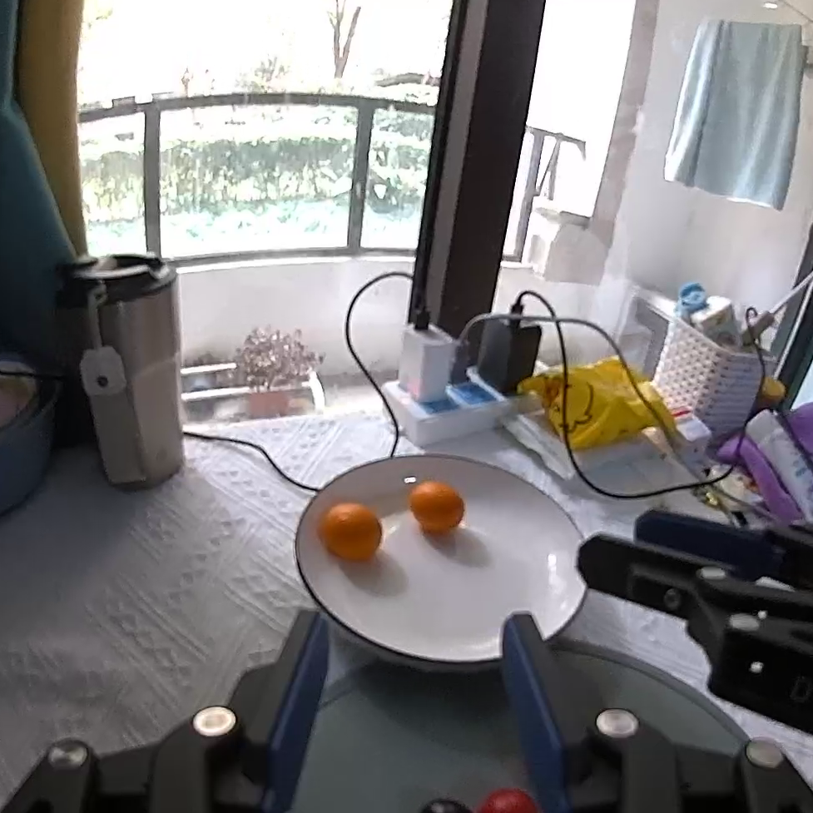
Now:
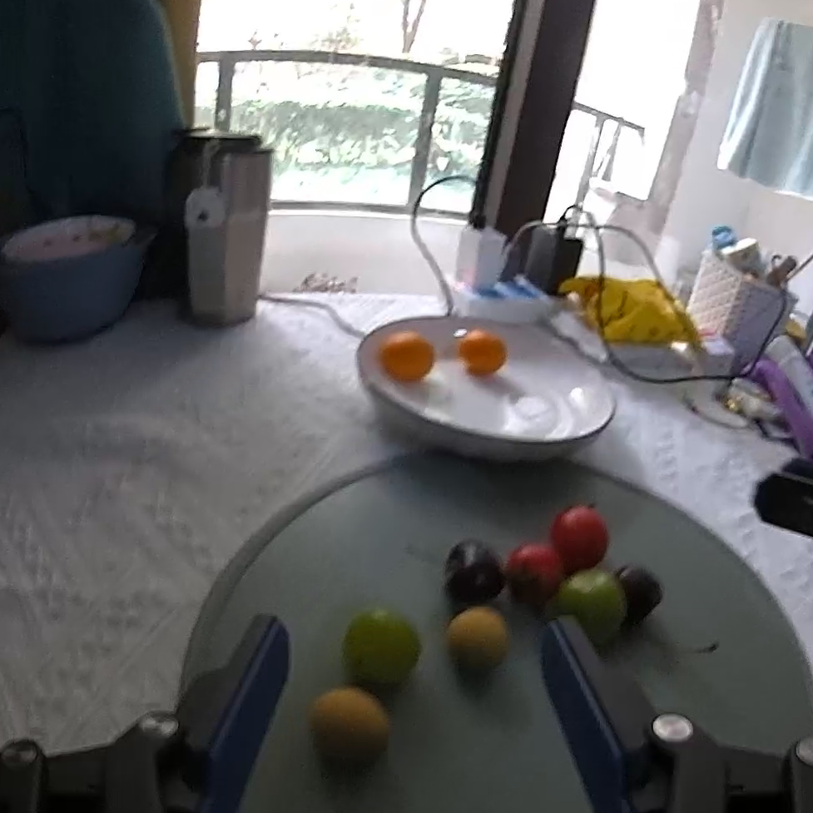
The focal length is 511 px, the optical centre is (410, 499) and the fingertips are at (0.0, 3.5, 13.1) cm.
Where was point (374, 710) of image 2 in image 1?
out of view
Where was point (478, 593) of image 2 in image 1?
out of view
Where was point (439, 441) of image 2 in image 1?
[397, 661]
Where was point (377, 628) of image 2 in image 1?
out of view
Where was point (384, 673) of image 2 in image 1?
out of view
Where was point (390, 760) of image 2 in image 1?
out of view
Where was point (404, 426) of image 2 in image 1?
[356, 643]
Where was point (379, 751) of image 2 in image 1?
out of view
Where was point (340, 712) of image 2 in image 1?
out of view
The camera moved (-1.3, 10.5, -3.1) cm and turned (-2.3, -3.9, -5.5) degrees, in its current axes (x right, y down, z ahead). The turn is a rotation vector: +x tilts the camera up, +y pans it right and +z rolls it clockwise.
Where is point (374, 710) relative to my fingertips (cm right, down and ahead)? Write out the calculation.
Same point in image 1: out of view, so can't triangulate
Depth by eye ≈ 16.1 cm
Right of the camera ≈ -1.2 cm
Down from the camera ≈ 7.1 cm
From the fingertips = (right, down, depth) - fingertips = (-1.2, 7.1, 16.1) - (0.0, 3.5, 13.1) = (-1.2, 3.6, 3.0) cm
If I closed now, would that point be between the fingertips? no
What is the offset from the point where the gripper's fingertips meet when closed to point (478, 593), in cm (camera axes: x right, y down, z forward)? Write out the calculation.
Same point in image 1: out of view, so can't triangulate
Depth by eye ≈ 21.4 cm
Right of the camera = (x - centre x) * depth / focal length = (478 - 410) * 21.4 / 511 = 2.8 cm
Down from the camera = (y - centre y) * depth / focal length = (593 - 499) * 21.4 / 511 = 3.9 cm
From the fingertips = (right, down, depth) - fingertips = (2.8, 3.9, 21.4) - (0.0, 3.5, 13.1) = (2.8, 0.4, 8.3) cm
If I closed now, would that point be between the fingertips? no
